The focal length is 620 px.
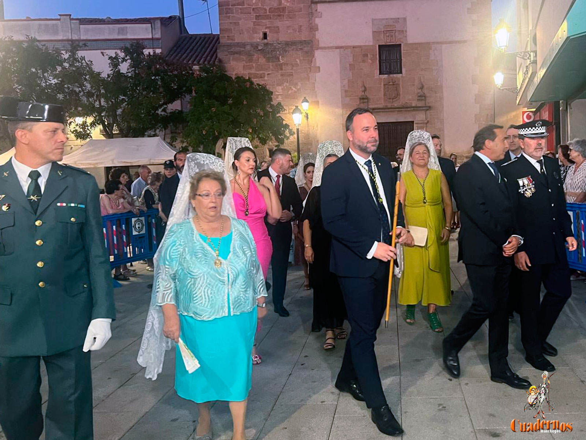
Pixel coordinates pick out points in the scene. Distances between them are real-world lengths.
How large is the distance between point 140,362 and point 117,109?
23872 mm

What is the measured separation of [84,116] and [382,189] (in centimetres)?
2412

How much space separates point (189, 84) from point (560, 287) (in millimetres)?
19856

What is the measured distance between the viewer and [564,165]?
1024 centimetres

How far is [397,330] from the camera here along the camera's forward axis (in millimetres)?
6680

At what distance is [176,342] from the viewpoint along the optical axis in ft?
12.5

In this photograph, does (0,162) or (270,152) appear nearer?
(0,162)

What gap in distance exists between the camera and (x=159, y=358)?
4039 mm

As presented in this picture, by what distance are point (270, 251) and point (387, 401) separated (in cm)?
215

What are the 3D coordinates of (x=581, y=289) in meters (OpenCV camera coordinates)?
(3.89, 0.93, 8.41)

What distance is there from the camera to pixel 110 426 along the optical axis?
436 cm

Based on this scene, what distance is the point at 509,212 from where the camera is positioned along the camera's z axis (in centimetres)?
484

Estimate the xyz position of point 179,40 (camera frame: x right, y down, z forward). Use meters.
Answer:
(-6.23, -9.85, 34.28)

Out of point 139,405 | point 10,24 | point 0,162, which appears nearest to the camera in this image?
point 0,162

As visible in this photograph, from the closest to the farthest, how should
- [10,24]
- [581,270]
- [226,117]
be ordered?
[581,270], [226,117], [10,24]

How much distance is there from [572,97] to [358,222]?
1339 centimetres

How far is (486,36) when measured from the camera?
26.3 m

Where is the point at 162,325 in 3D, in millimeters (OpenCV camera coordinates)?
(-851, 686, 4066)

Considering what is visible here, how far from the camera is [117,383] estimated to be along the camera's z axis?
5.34m

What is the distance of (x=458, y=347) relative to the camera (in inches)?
202

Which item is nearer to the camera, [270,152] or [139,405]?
[139,405]

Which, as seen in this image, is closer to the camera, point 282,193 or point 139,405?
point 139,405

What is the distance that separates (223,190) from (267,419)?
1.65 meters
